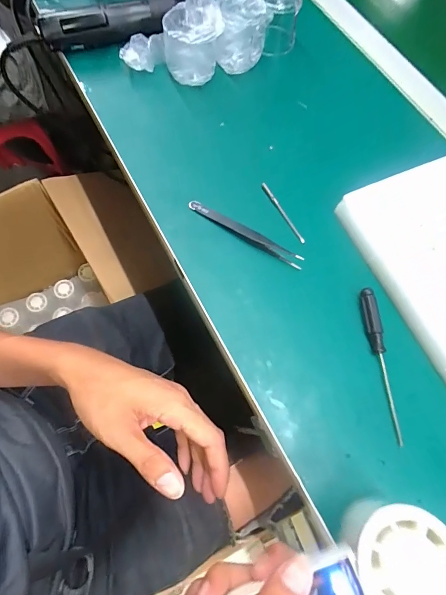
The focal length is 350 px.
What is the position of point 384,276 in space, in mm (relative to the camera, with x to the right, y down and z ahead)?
(154, -20, 337)

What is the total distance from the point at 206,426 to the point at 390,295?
207mm

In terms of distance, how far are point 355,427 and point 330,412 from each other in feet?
0.07

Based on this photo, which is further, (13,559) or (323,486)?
(13,559)

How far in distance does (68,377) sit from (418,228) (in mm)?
346

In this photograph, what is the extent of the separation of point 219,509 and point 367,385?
25.4cm

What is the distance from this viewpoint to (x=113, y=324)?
518mm

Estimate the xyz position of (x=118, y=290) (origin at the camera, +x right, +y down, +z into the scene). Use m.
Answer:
(-0.199, -0.013, 0.672)

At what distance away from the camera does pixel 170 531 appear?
15.90 inches

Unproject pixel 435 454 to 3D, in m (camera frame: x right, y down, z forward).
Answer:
(0.171, 0.126, 0.283)

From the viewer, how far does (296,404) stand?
0.30 meters

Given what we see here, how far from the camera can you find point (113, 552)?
0.38 meters

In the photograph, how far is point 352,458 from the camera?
0.28m

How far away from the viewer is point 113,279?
676 mm

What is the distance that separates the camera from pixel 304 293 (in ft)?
1.10

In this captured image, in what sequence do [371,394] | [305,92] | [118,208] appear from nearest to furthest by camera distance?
[371,394], [305,92], [118,208]

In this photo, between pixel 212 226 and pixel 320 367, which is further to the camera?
pixel 212 226

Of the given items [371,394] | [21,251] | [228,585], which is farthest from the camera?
[21,251]

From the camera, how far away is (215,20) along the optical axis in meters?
0.38

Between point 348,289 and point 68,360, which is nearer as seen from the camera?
point 68,360

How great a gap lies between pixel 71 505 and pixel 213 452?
20.9 centimetres

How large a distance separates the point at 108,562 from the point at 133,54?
57.2 centimetres

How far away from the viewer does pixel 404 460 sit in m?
0.28
